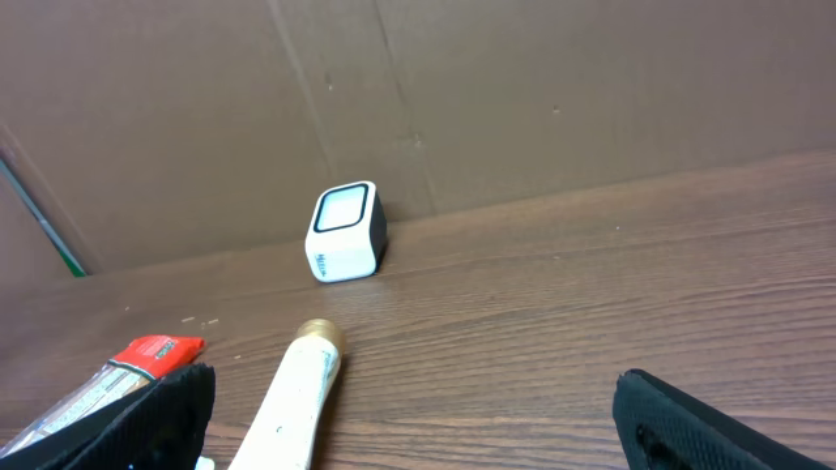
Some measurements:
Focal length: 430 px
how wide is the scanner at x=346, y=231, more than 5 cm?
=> Yes
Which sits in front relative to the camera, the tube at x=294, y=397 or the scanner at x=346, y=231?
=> The tube
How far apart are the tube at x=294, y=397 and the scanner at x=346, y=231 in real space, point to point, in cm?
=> 24.9 cm
